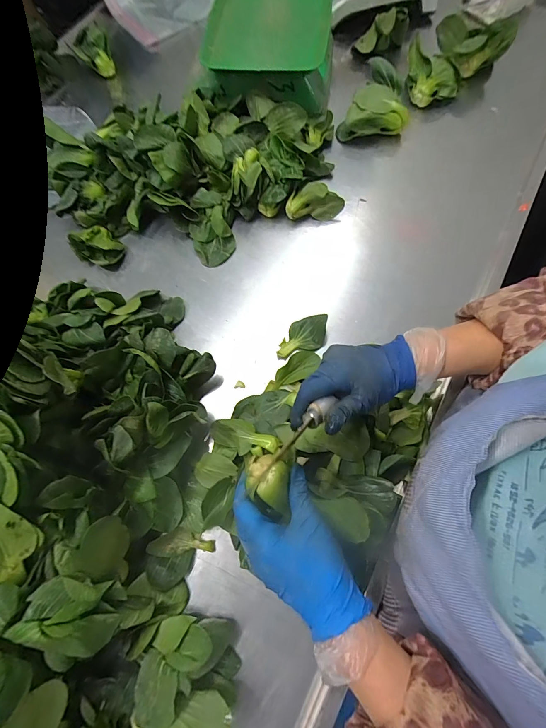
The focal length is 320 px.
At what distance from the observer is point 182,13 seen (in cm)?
76.2

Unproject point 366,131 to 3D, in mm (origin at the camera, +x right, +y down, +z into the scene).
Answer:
(179, -448, 625)

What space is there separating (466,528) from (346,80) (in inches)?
37.68

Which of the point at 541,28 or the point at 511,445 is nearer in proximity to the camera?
the point at 511,445

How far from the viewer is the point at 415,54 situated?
0.633 meters

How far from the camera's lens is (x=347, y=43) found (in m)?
0.760

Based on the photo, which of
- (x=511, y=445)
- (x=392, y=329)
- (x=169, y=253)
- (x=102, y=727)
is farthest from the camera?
(x=169, y=253)

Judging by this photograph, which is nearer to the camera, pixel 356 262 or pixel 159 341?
pixel 159 341

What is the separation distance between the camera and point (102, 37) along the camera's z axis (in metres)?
0.651

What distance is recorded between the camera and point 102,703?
34.8 centimetres

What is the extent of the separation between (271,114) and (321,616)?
0.719 m

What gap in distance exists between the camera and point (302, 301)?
20.76 inches

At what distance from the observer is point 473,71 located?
2.192 ft

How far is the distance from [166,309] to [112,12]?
0.808 m

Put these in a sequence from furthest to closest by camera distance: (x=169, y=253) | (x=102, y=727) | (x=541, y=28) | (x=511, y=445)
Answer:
(x=541, y=28)
(x=169, y=253)
(x=102, y=727)
(x=511, y=445)

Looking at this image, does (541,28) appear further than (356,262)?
Yes

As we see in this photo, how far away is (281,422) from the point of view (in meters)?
0.430

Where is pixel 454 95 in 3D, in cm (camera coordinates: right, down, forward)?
(36.8, -54.4, 65.8)

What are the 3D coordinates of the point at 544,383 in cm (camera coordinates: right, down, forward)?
(18.5, 1.3, 22.1)

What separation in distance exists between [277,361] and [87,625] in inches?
14.46

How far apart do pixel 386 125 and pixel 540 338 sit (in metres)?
0.533

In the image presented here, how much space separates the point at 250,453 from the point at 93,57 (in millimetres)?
854

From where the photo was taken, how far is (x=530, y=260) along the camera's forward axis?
36.12 inches
